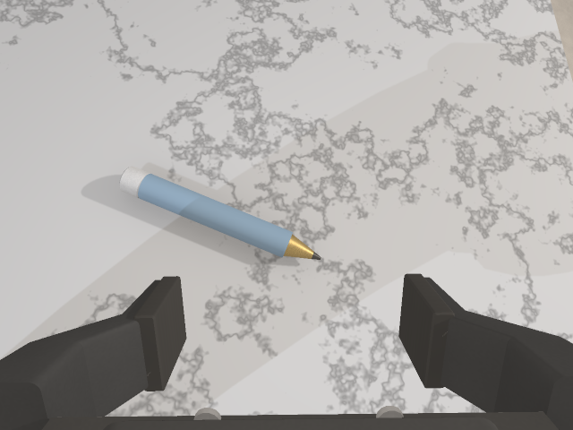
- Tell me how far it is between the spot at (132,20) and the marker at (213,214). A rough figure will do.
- approximately 0.19 meters
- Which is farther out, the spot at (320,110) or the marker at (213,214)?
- the spot at (320,110)
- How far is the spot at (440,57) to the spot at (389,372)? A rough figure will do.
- approximately 0.26 meters
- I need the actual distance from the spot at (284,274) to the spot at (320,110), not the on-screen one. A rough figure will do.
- approximately 0.13 meters
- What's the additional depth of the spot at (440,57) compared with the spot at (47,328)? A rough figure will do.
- approximately 0.08 meters
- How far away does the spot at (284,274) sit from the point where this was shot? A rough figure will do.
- approximately 0.25 meters
